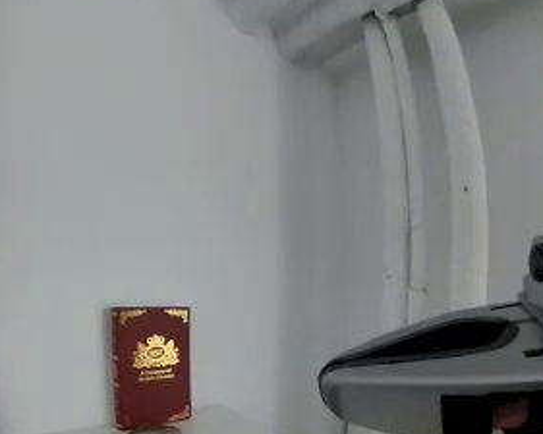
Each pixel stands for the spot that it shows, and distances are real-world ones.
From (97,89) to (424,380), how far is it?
32.21 inches

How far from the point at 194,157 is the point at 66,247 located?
395 millimetres

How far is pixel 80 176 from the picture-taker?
58.0 centimetres

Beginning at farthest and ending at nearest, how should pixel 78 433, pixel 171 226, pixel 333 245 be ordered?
pixel 333 245
pixel 171 226
pixel 78 433

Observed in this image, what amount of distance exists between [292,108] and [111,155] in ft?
2.198

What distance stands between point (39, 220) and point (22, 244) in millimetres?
60

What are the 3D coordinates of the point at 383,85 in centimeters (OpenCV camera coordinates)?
(33.3, -40.5, 89.5)

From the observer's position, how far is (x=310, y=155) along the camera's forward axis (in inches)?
43.30

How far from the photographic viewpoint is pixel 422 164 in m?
0.774

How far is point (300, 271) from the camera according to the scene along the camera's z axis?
95.5cm

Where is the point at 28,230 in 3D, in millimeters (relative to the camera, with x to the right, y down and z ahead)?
(-482, -7, 483)

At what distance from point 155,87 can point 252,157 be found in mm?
332

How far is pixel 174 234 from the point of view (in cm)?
69.6

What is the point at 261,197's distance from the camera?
90.5cm

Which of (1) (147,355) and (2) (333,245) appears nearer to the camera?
(1) (147,355)

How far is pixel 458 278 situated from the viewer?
0.635 m

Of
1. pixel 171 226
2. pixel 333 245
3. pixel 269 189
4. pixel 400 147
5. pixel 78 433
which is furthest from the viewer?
pixel 333 245

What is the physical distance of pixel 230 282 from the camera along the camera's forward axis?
769 millimetres

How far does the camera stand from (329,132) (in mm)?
1211

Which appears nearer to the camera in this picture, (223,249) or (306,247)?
(223,249)

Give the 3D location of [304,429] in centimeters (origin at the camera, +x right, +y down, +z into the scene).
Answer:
(13.9, 72.5, 83.7)

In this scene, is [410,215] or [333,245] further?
[333,245]

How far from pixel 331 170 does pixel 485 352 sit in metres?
1.104
